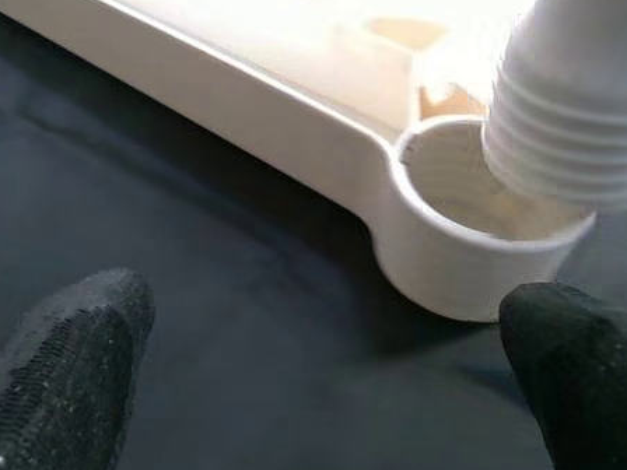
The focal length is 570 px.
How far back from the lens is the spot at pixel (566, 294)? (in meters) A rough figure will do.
0.09 m
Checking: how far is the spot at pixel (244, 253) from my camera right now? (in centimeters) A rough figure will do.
19 cm
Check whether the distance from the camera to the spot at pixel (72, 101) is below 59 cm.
Yes
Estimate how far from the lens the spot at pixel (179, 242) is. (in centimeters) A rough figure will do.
20 cm
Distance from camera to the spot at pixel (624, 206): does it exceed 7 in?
No
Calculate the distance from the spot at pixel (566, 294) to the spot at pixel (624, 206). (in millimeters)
55 mm
